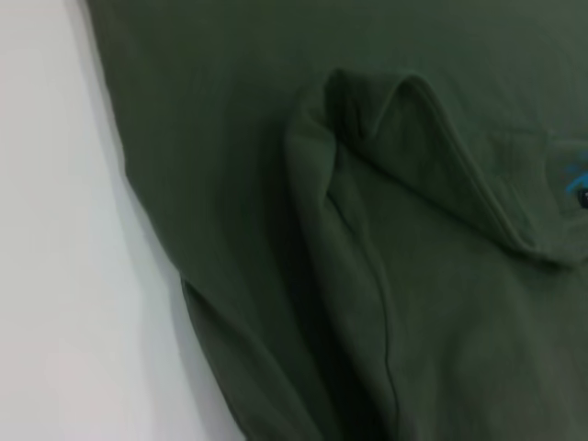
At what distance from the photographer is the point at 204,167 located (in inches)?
10.60

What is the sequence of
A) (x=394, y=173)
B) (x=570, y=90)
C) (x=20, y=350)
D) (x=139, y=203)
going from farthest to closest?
(x=570, y=90)
(x=394, y=173)
(x=139, y=203)
(x=20, y=350)

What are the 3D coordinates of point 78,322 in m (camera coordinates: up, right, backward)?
(-0.038, -0.080, -0.217)

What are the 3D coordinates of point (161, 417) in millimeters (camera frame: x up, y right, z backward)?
(-74, -48, -215)

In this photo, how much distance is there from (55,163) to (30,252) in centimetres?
4.2

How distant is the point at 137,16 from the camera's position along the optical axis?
0.289 metres

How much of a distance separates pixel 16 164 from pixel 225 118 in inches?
3.95

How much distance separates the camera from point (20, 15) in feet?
0.864

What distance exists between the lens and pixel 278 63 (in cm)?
31.2

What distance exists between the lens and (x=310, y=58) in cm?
32.5

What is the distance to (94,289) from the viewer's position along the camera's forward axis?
0.225m

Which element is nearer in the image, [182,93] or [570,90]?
[182,93]

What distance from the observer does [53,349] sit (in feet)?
0.684

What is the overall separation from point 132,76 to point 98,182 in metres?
0.061

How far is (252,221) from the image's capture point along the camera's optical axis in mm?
267

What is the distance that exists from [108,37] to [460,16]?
0.260 meters

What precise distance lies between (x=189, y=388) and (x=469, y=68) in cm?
29.0

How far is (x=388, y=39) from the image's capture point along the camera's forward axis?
367 millimetres

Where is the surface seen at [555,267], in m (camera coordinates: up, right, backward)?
(-0.026, 0.158, -0.333)

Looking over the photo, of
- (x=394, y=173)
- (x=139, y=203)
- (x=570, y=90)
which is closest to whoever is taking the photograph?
(x=139, y=203)

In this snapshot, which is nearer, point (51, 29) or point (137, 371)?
point (137, 371)

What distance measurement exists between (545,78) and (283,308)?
0.294m

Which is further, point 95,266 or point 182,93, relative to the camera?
point 182,93
